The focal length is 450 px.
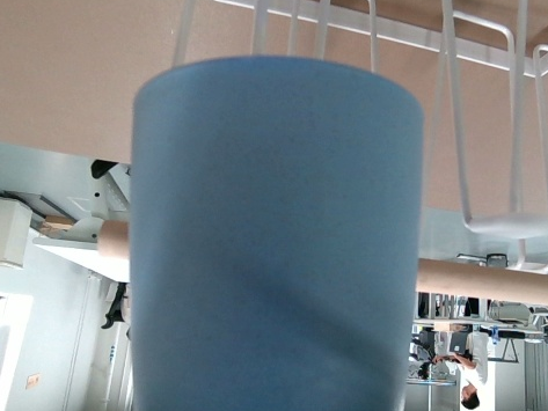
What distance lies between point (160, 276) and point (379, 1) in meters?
0.239

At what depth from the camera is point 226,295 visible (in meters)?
0.081

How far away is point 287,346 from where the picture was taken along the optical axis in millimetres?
81

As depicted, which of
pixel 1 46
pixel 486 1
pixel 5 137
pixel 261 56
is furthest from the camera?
pixel 5 137

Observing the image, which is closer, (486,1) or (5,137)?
(486,1)

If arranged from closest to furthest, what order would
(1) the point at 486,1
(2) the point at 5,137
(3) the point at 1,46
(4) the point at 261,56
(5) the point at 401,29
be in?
(4) the point at 261,56 → (1) the point at 486,1 → (5) the point at 401,29 → (3) the point at 1,46 → (2) the point at 5,137

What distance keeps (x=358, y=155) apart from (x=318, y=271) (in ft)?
0.074

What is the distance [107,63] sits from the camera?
0.373 metres

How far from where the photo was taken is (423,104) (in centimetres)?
36.0

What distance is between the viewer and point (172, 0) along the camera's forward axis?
0.292m

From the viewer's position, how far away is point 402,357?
0.310 ft

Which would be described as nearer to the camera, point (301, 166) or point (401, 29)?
point (301, 166)

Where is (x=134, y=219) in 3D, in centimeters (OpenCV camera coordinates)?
(-2.8, 0.3, 9.4)

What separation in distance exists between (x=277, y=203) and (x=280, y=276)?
13mm

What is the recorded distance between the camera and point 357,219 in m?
0.083

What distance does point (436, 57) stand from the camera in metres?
0.300

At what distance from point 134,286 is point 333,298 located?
41 mm

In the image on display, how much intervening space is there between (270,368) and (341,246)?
0.084ft

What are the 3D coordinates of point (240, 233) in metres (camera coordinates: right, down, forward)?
(-0.006, 0.005, 0.080)

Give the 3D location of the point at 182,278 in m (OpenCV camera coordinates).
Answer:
(-0.017, 0.014, 0.084)

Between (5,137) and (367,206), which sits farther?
(5,137)

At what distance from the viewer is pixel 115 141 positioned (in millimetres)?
538
